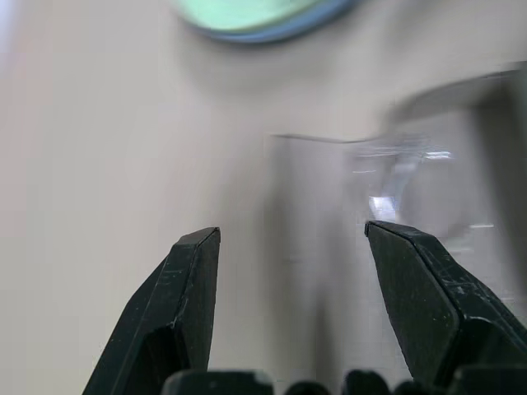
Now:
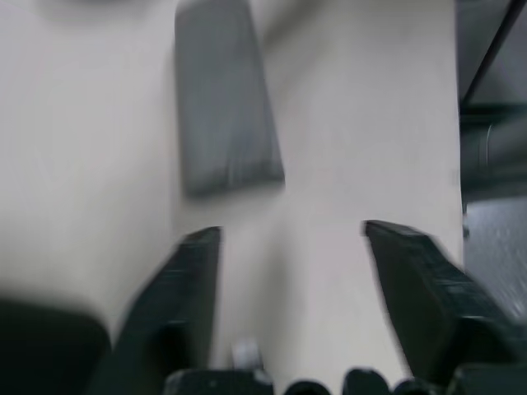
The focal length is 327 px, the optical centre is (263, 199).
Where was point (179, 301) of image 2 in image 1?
on the gripper
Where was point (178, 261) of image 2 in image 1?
on the gripper
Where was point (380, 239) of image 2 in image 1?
on the gripper
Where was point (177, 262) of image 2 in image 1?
on the gripper
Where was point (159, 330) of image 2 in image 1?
on the gripper
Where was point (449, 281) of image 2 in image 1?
on the gripper
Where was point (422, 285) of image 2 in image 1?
on the gripper
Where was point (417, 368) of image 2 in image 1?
on the gripper
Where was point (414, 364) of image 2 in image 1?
on the gripper
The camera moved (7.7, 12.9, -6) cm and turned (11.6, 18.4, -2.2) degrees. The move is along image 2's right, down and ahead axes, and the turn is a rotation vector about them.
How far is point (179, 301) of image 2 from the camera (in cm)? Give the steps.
In image 1: it moves with the camera, so can't triangulate
Depth ≈ 6.4 cm
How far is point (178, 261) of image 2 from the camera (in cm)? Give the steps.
In image 1: it moves with the camera, so can't triangulate
Depth ≈ 7.4 cm
